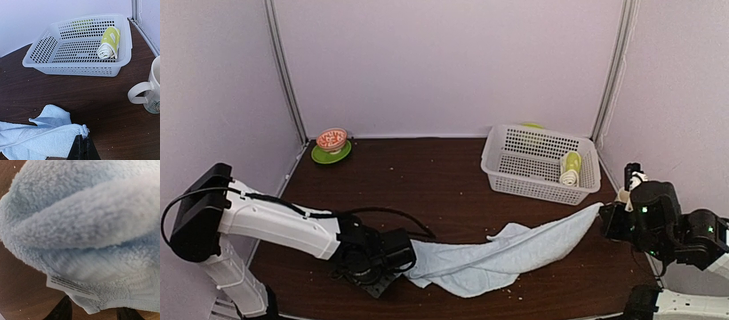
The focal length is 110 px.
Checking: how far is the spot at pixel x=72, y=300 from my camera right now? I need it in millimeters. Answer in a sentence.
In camera coordinates, the spot at pixel x=72, y=300 has a depth of 107 millimetres.
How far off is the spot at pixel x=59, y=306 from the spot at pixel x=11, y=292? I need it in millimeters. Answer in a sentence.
The Euclidean distance from the spot at pixel x=11, y=292 to the spot at pixel x=59, y=306 measures 148 millimetres.
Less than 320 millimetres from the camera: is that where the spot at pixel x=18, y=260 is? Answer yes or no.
Yes.
